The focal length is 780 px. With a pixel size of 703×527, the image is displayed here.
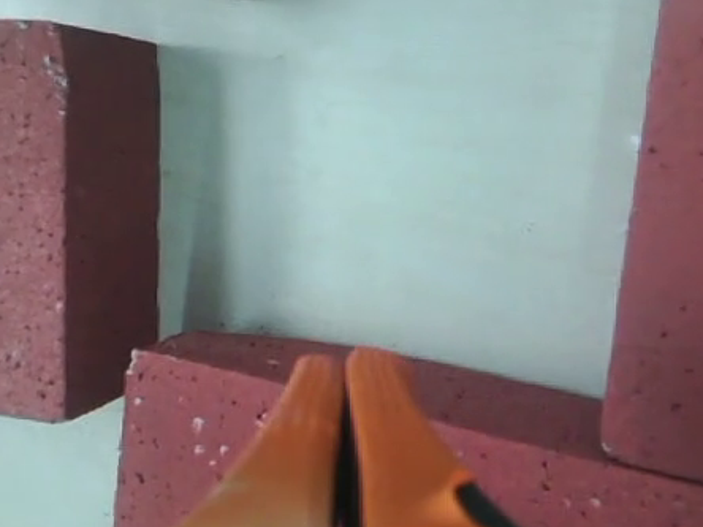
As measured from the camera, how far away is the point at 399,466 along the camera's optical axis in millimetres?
86

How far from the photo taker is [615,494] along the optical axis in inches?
7.01

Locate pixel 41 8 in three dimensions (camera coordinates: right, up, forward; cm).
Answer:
(-11.2, 9.2, 27.8)

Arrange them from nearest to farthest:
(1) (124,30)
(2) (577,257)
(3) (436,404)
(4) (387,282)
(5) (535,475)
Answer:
(5) (535,475) → (3) (436,404) → (2) (577,257) → (4) (387,282) → (1) (124,30)

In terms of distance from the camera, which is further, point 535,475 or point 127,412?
point 127,412

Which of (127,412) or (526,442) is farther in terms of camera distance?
(127,412)

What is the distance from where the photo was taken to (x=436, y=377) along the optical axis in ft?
0.745

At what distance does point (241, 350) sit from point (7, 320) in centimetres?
7.1

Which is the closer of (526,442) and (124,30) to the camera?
(526,442)

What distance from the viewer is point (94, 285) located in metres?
0.240

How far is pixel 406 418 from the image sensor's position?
0.314ft

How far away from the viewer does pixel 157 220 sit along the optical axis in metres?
0.270

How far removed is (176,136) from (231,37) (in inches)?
1.54

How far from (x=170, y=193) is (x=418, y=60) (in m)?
0.098

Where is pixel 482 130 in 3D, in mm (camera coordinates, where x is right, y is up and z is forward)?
(39, 39, 229)

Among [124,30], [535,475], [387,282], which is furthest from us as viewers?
[124,30]

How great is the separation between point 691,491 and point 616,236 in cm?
7.4

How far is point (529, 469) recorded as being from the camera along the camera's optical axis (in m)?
0.184

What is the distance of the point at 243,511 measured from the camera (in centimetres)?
7.6

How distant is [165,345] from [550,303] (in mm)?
112

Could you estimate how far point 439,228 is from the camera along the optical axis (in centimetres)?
23.7

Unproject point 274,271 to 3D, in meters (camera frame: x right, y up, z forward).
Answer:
(-0.025, -0.003, 0.259)

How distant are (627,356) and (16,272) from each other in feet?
0.561
